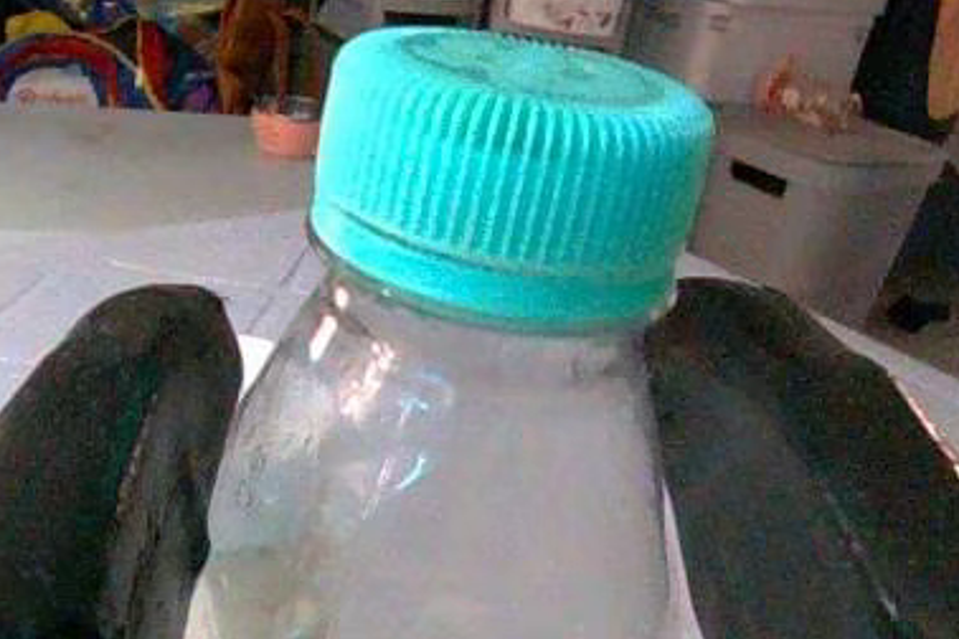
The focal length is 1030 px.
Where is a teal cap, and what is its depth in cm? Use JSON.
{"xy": [503, 176], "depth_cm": 7.0}
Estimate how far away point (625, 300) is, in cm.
7.5
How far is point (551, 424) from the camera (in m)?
0.083
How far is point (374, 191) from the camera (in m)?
0.075
